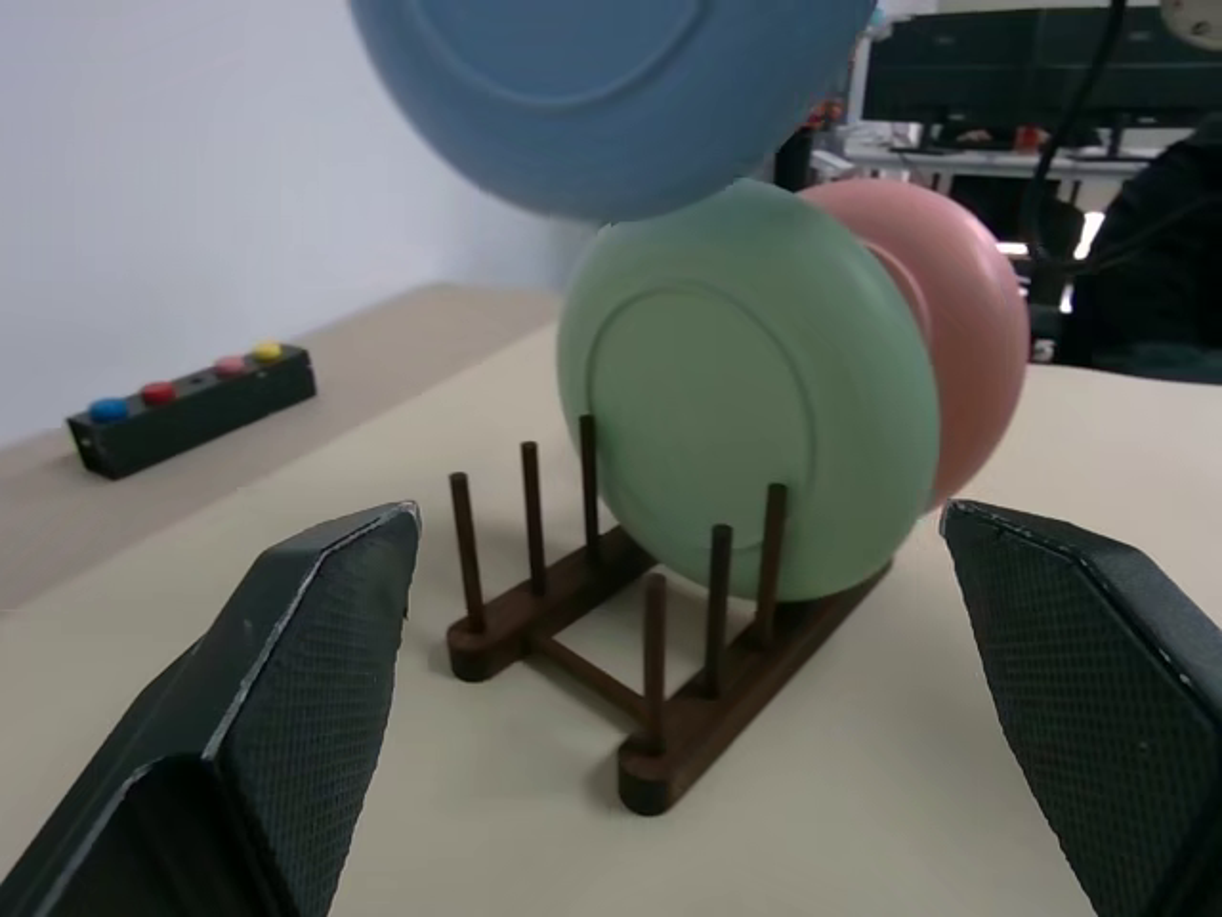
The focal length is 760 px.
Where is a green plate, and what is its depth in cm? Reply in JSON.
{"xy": [745, 354], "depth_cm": 27.0}
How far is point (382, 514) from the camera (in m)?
0.09
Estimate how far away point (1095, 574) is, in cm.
7.3
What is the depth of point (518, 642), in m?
0.33
